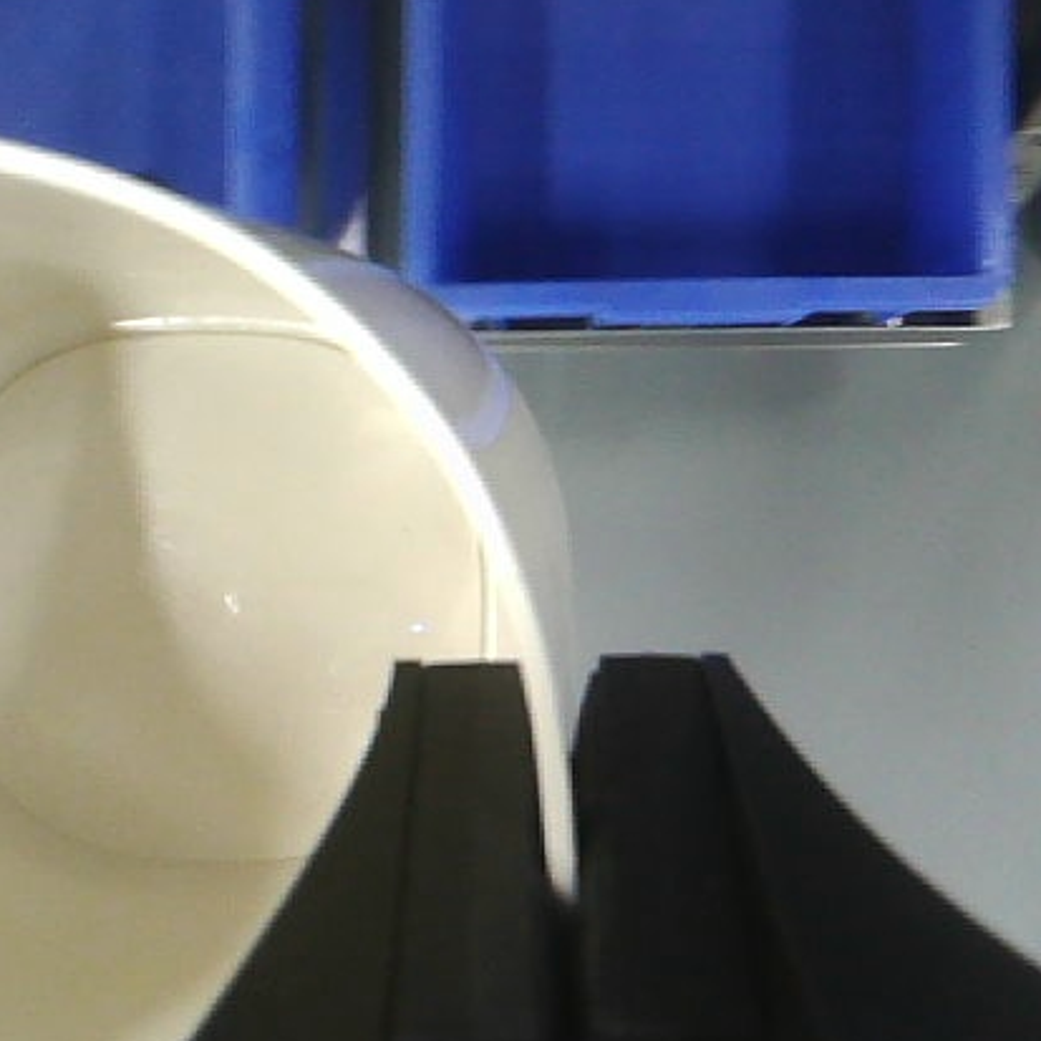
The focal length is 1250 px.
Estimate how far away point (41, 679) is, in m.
0.185
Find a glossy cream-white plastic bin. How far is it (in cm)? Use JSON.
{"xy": [124, 477], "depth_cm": 18.7}
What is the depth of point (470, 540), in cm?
19.1
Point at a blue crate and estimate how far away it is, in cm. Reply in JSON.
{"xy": [729, 129], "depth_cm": 90.4}
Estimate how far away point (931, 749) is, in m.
1.056
